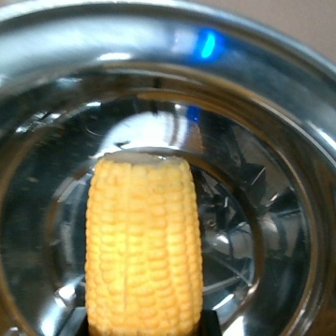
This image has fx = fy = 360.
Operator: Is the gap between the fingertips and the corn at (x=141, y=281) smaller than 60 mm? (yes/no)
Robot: yes
